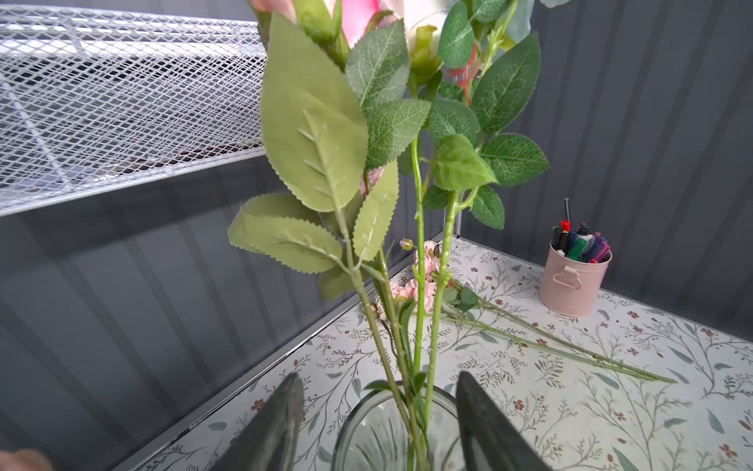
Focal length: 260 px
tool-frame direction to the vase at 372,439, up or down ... down
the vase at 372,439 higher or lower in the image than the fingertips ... lower
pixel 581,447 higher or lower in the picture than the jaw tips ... lower
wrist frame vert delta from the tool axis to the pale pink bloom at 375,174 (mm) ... up 52
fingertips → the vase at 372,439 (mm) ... 117
